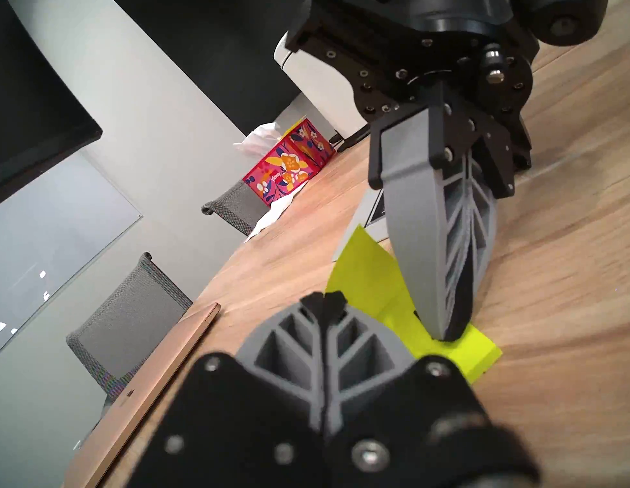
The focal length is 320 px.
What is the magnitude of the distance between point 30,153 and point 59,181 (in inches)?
95.52

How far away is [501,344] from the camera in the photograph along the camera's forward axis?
0.11 metres

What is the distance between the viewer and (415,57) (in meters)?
0.11

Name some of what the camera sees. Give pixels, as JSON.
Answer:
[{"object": "top sticky note", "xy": [366, 271]}]

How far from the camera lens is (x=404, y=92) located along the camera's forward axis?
127mm

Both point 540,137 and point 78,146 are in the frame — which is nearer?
point 540,137

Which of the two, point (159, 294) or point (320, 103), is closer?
point (320, 103)

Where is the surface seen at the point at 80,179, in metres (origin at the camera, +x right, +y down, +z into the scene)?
(-1.694, -0.444, 2.074)

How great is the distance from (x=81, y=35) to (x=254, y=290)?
2717mm

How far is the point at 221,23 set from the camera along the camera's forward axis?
1.01 m

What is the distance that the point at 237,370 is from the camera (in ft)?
0.25

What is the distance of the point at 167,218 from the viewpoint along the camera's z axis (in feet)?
7.69

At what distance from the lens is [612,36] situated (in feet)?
0.58

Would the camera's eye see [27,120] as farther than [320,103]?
No

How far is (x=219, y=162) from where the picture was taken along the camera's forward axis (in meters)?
2.56

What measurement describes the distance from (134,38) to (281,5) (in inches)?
76.37

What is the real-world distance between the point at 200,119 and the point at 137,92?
1.665 ft

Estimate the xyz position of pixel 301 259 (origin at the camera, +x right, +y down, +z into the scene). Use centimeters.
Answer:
(-1.5, 1.8, 35.0)
